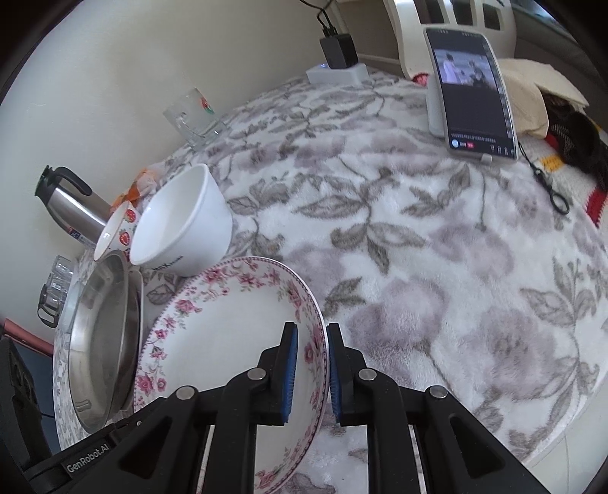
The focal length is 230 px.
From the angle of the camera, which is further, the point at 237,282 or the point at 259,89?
the point at 259,89

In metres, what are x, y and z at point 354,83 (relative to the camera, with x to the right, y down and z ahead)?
(0.078, -0.309, 0.296)

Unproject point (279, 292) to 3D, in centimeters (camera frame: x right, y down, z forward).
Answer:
(-2.0, 1.7, 16.5)

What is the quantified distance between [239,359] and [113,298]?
0.736 feet

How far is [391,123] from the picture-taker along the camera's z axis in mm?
215

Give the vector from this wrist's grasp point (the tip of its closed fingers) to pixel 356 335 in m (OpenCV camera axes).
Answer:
(0.029, 0.006, 0.011)

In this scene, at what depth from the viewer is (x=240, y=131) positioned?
1.103ft

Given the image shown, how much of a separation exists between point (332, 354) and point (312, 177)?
0.563 feet

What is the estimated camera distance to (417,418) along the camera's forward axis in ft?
0.203

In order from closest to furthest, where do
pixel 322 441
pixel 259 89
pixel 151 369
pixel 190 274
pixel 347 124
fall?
1. pixel 322 441
2. pixel 151 369
3. pixel 190 274
4. pixel 347 124
5. pixel 259 89

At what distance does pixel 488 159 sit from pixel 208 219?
0.249m

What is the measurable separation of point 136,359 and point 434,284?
0.825 feet

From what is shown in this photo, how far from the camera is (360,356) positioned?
0.094 metres

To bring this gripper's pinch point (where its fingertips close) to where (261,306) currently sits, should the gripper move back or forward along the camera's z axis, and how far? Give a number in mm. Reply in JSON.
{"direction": "forward", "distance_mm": 43}

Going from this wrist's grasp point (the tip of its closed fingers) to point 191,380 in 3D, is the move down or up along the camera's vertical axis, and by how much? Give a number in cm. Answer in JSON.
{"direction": "down", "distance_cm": 5.8}

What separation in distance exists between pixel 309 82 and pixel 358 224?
1.265 ft

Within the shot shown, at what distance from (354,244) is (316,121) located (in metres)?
0.204

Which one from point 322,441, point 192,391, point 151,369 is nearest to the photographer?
point 192,391

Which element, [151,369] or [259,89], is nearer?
[151,369]

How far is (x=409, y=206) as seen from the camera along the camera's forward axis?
0.163m

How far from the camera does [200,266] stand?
202mm

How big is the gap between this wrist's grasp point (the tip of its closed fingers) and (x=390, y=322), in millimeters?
50

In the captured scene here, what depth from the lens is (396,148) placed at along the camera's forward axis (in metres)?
0.193

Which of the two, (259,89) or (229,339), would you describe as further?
(259,89)

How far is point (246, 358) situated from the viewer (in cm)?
15.9

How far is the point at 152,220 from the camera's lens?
0.715ft

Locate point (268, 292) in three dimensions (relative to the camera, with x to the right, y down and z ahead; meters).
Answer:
(-0.029, 0.018, 0.171)
